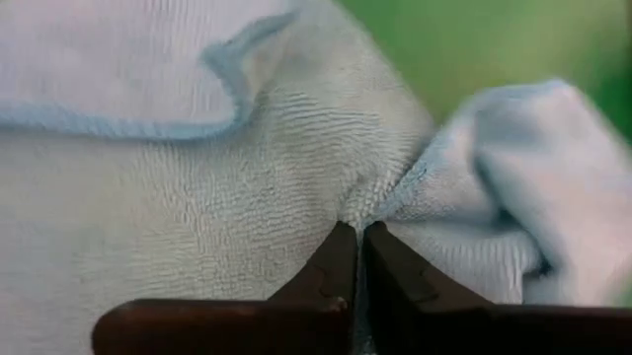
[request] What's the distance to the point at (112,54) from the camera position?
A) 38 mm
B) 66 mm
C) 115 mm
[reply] C
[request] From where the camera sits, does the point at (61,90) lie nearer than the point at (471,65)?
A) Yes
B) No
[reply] A
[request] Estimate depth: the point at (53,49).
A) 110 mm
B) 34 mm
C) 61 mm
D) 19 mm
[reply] A
